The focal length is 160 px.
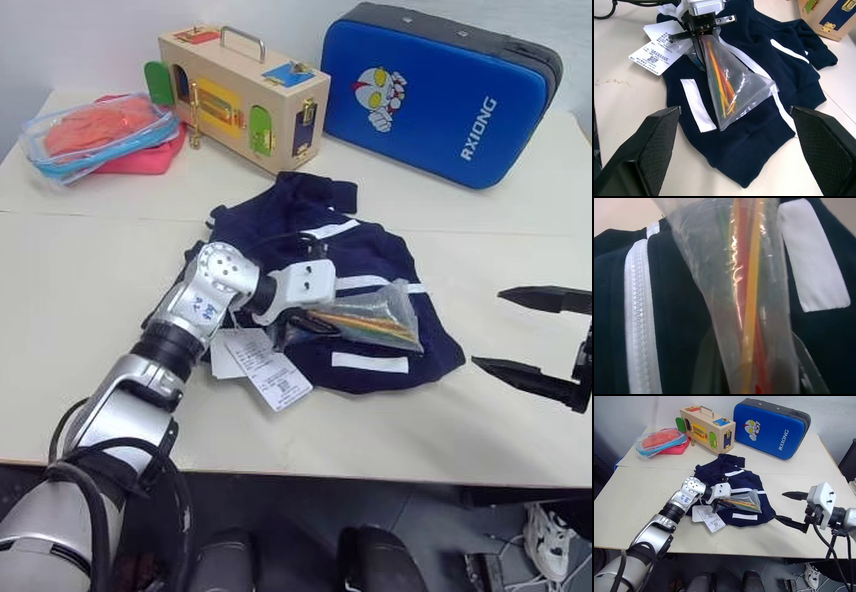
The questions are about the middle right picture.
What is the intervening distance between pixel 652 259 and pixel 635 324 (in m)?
0.045

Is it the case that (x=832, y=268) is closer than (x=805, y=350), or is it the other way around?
(x=805, y=350)

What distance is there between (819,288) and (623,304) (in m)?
0.127

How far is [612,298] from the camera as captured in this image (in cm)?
11.0

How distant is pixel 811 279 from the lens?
0.331ft

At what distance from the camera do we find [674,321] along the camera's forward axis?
92 mm

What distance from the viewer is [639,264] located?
0.109 metres

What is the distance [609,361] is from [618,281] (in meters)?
0.053

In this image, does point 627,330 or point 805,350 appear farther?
point 627,330

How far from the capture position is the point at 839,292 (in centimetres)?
9.4

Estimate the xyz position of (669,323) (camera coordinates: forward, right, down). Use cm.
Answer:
(9.2, -3.2, 1.5)

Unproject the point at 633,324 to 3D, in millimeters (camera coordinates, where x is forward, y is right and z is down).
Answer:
(99, -57, 17)

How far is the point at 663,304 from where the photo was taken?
0.321 feet

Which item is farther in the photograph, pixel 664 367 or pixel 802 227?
pixel 802 227

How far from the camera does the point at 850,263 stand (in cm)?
10.1

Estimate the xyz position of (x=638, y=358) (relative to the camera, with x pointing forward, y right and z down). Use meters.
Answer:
(0.091, -0.050, 0.036)

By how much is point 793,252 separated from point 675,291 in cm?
8.2

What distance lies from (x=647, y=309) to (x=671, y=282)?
0.022 m

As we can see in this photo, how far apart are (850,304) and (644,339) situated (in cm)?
12.0

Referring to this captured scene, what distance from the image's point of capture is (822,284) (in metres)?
0.098

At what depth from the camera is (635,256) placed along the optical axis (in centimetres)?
11.3
